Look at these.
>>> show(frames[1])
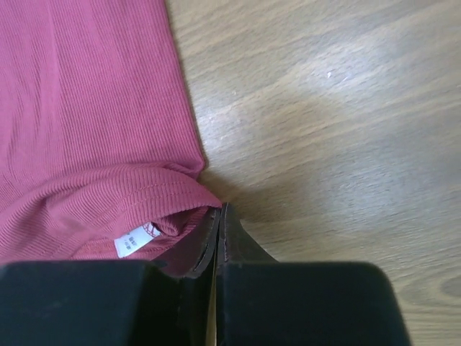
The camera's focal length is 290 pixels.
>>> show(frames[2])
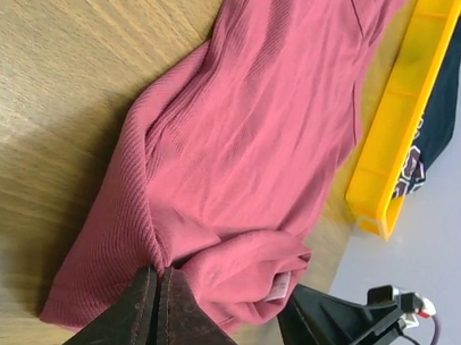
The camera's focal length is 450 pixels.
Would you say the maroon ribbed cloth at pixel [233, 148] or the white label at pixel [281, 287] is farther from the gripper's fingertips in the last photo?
white label
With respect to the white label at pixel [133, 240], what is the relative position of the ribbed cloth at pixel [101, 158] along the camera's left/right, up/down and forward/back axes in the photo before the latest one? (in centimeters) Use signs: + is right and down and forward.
(-2.1, -4.6, +0.8)
